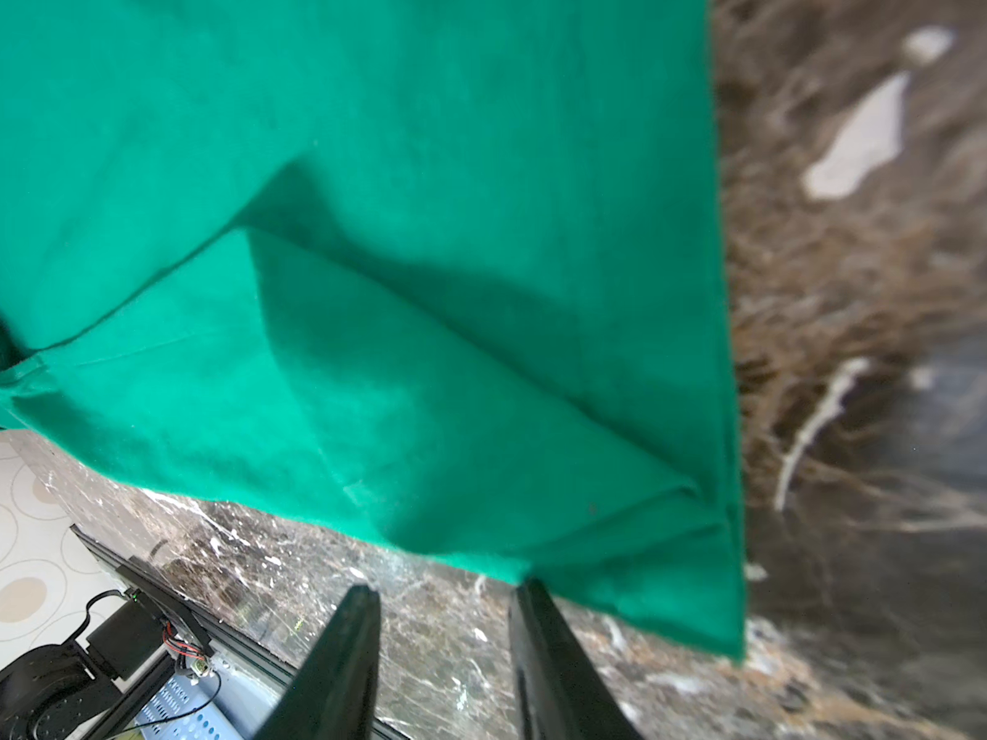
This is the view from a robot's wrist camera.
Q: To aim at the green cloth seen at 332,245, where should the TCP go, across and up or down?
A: 2.2 centimeters left / 7.2 centimeters up
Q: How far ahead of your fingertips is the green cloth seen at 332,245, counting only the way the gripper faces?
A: About 1.9 centimeters
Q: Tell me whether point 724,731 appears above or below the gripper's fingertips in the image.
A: Below
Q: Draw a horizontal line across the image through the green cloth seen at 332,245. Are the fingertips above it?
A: No
